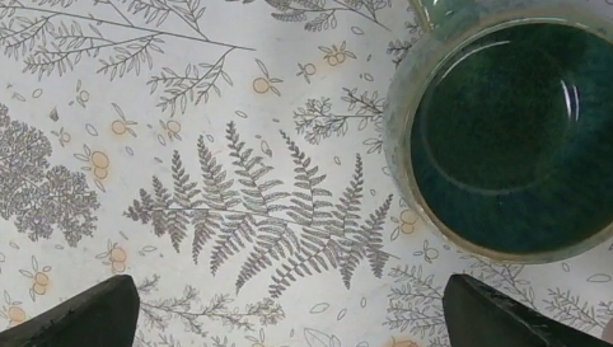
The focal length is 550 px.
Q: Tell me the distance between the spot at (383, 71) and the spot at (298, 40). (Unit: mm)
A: Roughly 47 mm.
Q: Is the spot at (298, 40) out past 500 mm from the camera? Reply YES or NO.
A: NO
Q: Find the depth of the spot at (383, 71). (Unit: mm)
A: About 285 mm.
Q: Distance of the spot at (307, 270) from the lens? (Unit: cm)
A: Its depth is about 31.6 cm.
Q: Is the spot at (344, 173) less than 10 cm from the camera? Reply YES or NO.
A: NO
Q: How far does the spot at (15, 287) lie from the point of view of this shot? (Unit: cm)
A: 35.5 cm from the camera.
